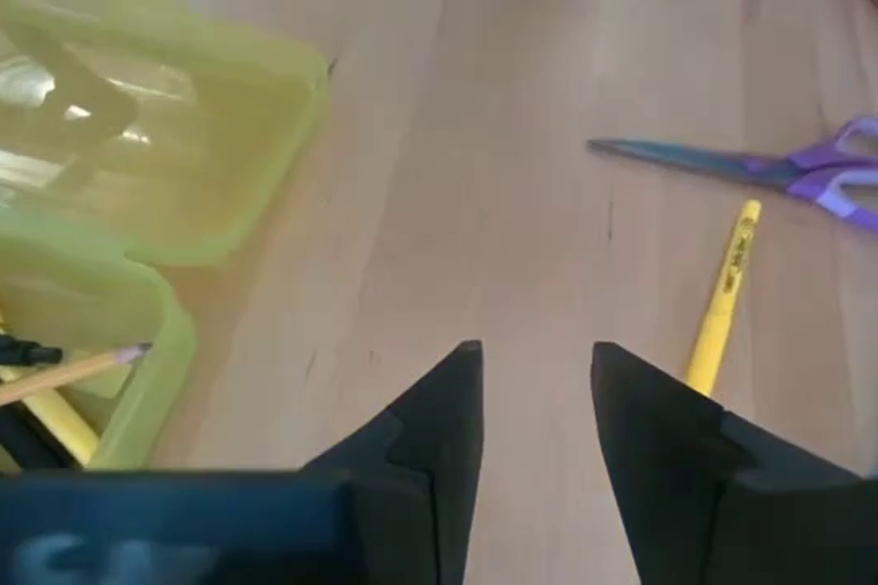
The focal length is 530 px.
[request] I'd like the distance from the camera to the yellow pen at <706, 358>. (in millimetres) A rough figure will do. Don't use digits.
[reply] two hundred thirty-eight millimetres
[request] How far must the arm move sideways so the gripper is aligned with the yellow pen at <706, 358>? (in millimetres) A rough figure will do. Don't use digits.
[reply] right: eighty-eight millimetres
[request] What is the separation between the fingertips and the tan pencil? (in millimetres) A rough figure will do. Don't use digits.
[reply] one hundred eighty millimetres
